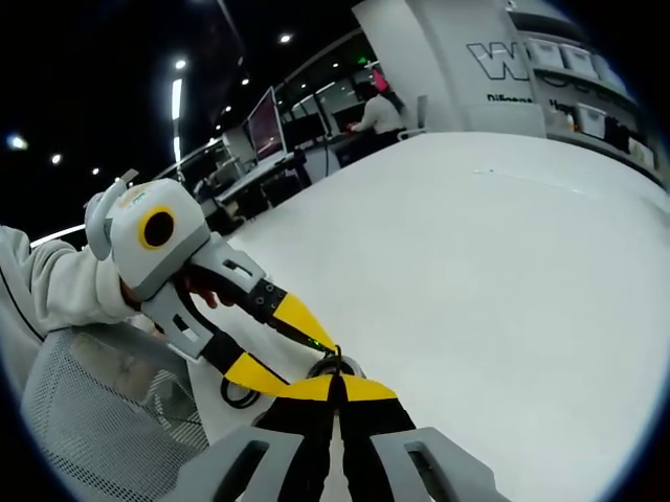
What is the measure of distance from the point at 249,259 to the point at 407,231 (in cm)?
19.9

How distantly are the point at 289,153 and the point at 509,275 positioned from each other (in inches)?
24.99

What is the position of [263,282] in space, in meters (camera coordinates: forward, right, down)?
(0.147, -0.052, 0.012)

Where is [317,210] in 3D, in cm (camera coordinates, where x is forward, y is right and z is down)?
(44.4, -4.1, -11.4)

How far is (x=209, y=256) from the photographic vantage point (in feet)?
0.480

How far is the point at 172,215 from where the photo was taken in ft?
0.354

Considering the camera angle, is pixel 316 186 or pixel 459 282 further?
pixel 316 186

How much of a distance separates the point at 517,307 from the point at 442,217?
0.171 metres

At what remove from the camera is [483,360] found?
118mm

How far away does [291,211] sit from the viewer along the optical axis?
0.500 meters

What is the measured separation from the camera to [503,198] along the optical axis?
25.7 cm

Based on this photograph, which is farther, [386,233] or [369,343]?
[386,233]

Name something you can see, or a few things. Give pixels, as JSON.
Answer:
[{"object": "thin black rubber ring", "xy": [338, 363]}]

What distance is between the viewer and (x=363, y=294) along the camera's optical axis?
21.3cm

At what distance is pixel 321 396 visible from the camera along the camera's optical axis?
0.080 meters

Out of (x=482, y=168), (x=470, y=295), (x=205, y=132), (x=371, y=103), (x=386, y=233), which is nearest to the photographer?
(x=470, y=295)

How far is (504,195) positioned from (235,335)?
0.426 metres

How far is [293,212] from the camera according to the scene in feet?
1.608
